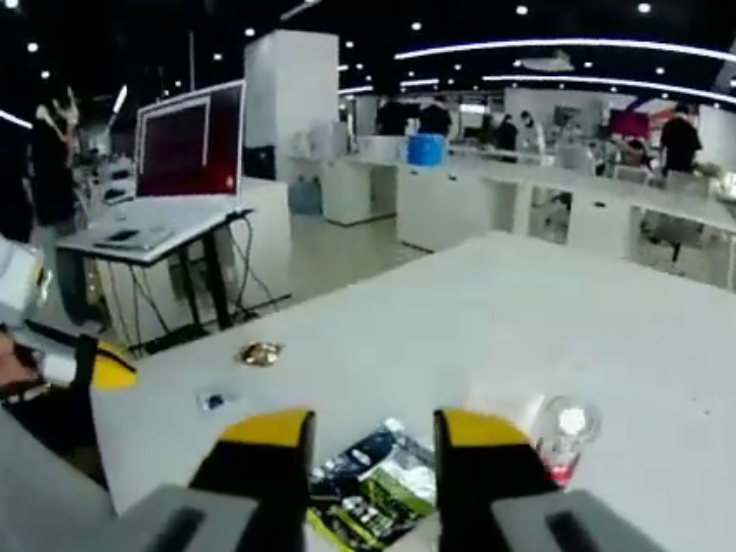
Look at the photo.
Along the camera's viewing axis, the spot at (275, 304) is 7.6 ft out.
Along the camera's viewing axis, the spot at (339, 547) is 0.8 ft out.
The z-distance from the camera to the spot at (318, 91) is 14.5 ft.
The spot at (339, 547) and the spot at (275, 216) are 6.9 ft apart.
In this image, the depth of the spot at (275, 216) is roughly 7.2 ft.
